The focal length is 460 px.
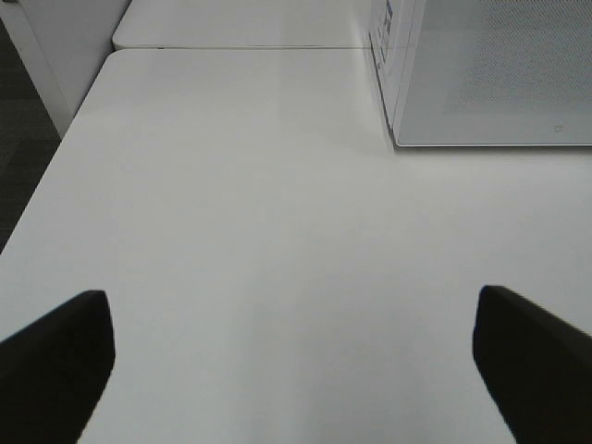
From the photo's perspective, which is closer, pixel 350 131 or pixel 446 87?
pixel 446 87

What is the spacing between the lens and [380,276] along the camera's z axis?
40.8 centimetres

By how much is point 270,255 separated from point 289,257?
0.018 m

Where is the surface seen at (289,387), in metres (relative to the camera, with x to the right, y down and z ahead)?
(-0.003, 0.136, 0.338)

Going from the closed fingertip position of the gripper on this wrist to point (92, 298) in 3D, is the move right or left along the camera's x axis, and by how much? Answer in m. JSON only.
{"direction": "left", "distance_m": 0.048}

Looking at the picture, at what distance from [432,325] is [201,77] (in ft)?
1.482

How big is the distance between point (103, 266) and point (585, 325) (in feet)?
1.358

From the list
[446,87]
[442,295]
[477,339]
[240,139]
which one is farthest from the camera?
[240,139]

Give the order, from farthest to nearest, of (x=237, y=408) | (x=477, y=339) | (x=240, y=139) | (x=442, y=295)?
(x=240, y=139) > (x=442, y=295) > (x=237, y=408) > (x=477, y=339)

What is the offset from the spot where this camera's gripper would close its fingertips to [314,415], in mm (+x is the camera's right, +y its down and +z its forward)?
(14, 119, 203)

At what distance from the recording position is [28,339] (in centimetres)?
9.0

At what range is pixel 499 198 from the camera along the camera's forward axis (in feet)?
1.560

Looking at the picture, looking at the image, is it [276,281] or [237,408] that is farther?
[276,281]

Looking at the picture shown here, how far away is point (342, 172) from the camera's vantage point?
504 millimetres

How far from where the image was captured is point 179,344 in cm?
36.1

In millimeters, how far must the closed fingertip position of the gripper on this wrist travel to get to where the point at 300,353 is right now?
250

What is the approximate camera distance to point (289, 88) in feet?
2.035

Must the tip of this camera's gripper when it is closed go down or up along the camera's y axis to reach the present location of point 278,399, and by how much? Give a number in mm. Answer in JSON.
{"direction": "down", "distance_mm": 111}

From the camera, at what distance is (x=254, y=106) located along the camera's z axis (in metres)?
0.590

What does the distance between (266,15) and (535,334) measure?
761mm

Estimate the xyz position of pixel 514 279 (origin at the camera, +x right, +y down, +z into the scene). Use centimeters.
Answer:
(19.5, 6.9, 40.7)

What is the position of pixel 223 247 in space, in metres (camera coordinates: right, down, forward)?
(-0.067, 0.043, 0.429)

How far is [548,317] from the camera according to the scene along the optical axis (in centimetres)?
10.0

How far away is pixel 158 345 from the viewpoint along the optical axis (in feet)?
1.184

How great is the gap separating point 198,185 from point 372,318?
0.756ft

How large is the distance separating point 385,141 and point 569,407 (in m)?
0.473

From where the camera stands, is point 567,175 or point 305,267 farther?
point 567,175
